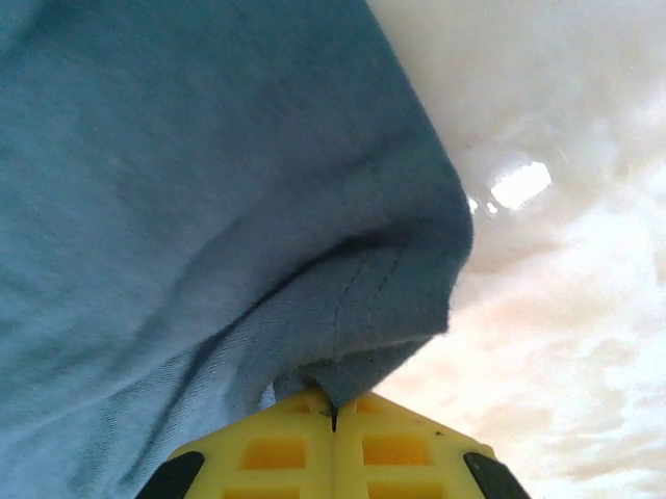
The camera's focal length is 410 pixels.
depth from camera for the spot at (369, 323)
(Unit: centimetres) 8.2 centimetres.
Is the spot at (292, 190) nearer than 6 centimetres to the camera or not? No.
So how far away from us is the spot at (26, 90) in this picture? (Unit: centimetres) 7.8 centimetres.
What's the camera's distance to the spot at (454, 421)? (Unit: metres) 0.118 metres.
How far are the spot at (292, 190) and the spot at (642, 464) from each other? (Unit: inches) 5.3 inches.
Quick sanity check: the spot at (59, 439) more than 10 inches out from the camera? No.
